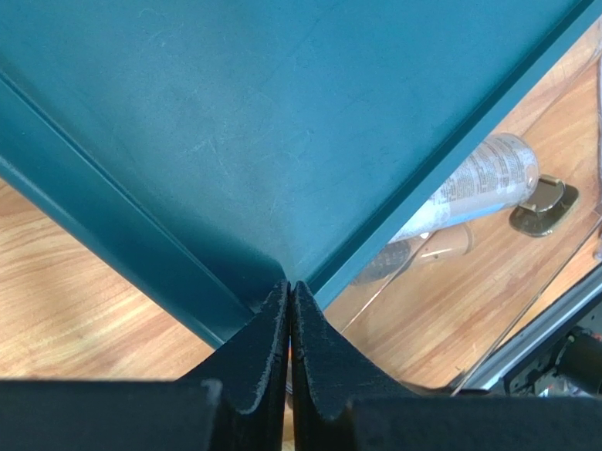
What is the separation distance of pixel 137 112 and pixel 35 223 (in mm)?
179

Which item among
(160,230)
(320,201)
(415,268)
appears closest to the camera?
(160,230)

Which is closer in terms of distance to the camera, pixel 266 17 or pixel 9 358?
pixel 266 17

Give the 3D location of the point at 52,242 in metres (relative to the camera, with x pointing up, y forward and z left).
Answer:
(-0.009, 0.264, 0.133)

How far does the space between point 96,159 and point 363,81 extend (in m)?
0.076

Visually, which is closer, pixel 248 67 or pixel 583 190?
pixel 248 67

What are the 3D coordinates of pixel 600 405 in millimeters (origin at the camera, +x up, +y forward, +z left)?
(-12, 33, -20)

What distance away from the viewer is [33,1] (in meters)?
0.095

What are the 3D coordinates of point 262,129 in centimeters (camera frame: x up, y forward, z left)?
(2.5, 13.0, 1.0)

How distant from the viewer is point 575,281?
1.921ft

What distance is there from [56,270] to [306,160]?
7.52 inches

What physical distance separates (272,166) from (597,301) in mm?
609

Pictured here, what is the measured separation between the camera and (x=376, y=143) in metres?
0.152

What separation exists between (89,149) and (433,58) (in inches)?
4.08

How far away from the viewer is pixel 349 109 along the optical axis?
14.3 cm

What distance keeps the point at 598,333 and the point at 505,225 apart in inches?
10.68

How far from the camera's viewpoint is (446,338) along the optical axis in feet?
1.599

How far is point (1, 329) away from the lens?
0.867ft

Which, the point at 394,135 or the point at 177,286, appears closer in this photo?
the point at 177,286

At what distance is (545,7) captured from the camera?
0.557 ft

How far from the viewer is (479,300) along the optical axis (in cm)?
49.6

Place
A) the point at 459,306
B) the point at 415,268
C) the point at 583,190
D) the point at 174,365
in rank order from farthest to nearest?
the point at 583,190, the point at 459,306, the point at 415,268, the point at 174,365

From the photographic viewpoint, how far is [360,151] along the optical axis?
0.491 feet
